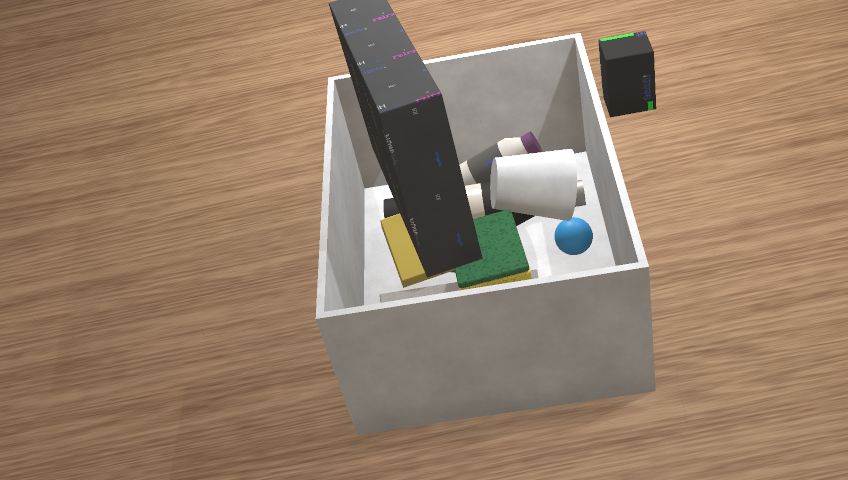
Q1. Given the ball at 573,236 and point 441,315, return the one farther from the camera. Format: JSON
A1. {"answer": "ball at 573,236"}

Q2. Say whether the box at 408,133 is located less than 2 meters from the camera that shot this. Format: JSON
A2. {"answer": true}

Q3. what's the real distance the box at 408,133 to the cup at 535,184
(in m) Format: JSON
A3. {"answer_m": 0.19}

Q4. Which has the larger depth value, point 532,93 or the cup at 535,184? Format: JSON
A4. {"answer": "point 532,93"}

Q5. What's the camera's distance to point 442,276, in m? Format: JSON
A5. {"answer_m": 1.21}

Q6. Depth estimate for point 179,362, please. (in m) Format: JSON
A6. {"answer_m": 1.19}

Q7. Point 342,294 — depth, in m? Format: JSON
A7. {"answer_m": 1.07}

